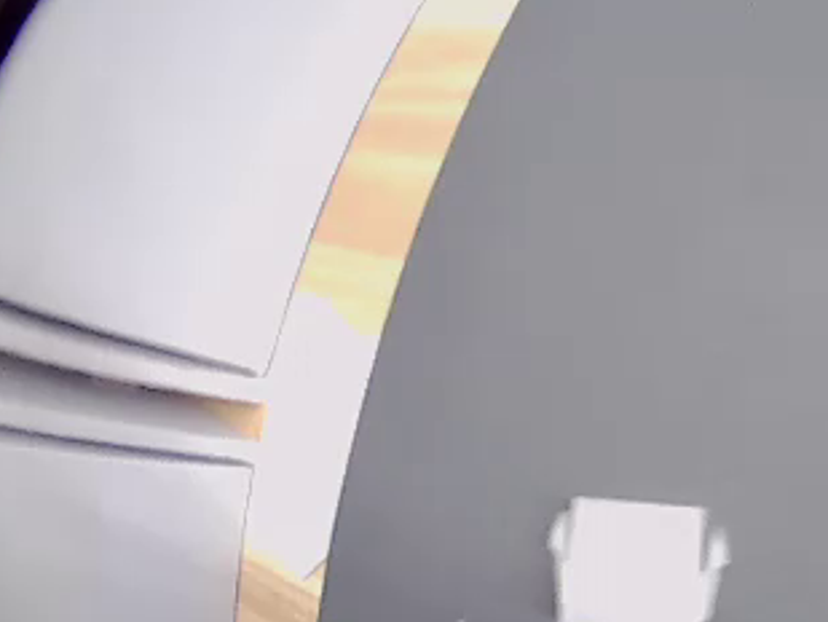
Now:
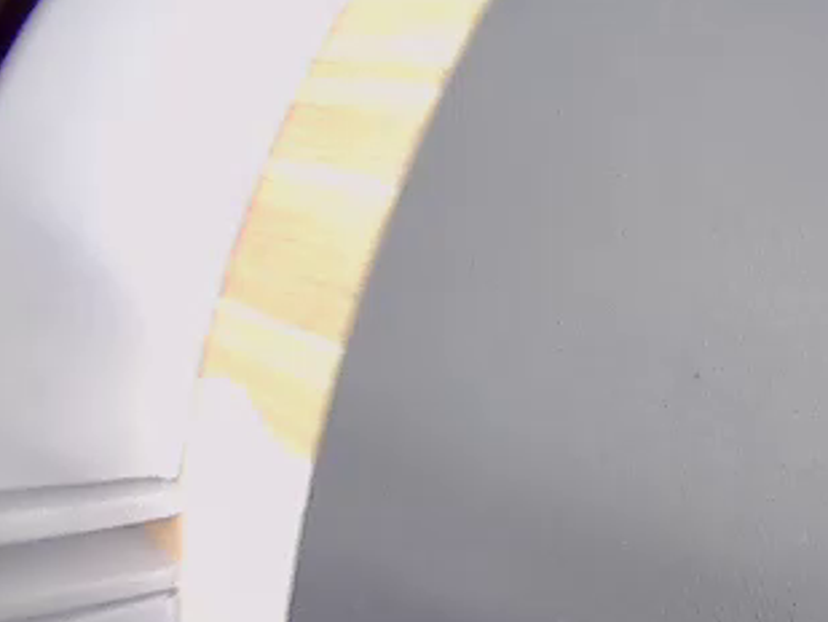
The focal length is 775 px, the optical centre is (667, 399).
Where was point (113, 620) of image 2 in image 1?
[196, 477]
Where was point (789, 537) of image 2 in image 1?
[702, 358]
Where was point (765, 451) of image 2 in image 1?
[682, 302]
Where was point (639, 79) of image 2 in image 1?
[598, 83]
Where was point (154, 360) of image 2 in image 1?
[259, 279]
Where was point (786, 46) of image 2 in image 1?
[693, 53]
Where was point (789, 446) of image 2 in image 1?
[698, 297]
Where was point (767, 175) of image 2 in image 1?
[679, 134]
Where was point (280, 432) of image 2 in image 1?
[355, 326]
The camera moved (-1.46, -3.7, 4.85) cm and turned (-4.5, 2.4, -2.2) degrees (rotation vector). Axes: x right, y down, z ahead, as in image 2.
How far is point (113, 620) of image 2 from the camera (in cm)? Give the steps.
Match in image 1: (196, 477)
Lens distortion: too large to triangulate
Depth by eye ≈ 8.6 cm
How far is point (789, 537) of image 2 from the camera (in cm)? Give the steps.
Match in image 1: (702, 358)
Lens distortion: small
With the camera's turn undone = (702, 358) rotated by (4.5, -2.4, 2.2) degrees = (672, 297)
Parallax in y = 297 - 537 = -240 px
Pixels from centre = 297 - 399 = -102 px
Depth = (focal length · move down - pixels from centre · move ahead) / parallax = (775 · (-3.7) - (-102) · 4.85) / (-240) = (-2867.5 - (-494.7)) / (-240) = -2372.8 / (-240) = 9.9 cm
